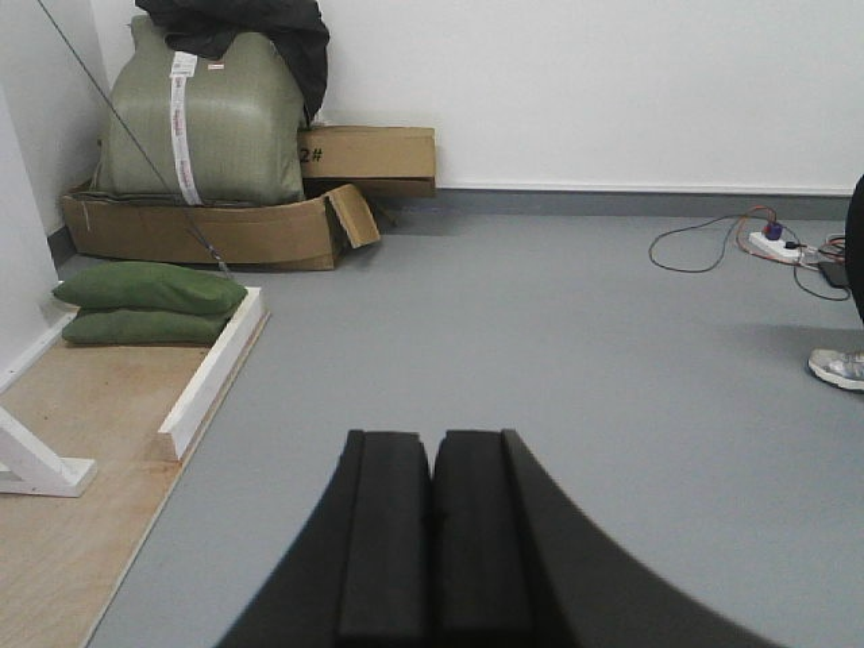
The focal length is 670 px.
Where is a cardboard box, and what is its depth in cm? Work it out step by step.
Location: (388, 161)
Edges: (366, 193), (367, 127)
Apparent size = sqrt((367 - 366)^2 + (193 - 127)^2) = 66 px
Actual size: about 24.8 cm
Depth = focal length * actual size / apparent size = 670 * 24.8 / 66 = 251.8 cm
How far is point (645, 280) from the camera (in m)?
2.21
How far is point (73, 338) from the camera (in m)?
1.80
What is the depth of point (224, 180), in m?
2.07
